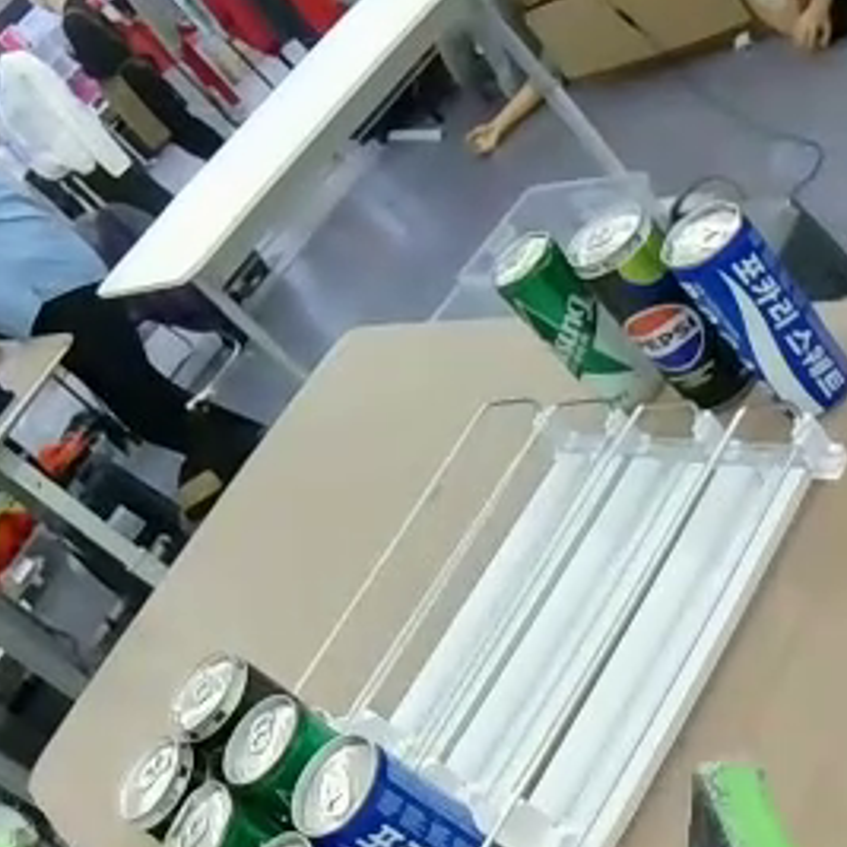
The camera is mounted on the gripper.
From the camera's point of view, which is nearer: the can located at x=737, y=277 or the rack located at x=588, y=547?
The can is the nearer one.

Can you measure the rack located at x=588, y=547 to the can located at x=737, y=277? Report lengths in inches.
Around 7.8 in.

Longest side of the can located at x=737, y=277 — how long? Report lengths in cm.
That's around 13.5 cm.

